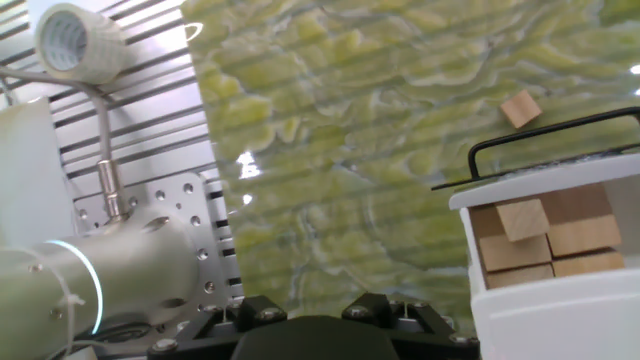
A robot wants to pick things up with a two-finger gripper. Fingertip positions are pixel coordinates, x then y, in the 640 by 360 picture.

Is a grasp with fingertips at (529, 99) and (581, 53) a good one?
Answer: No

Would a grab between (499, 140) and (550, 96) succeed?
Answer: Yes

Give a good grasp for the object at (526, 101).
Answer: [[496, 125], [539, 97]]

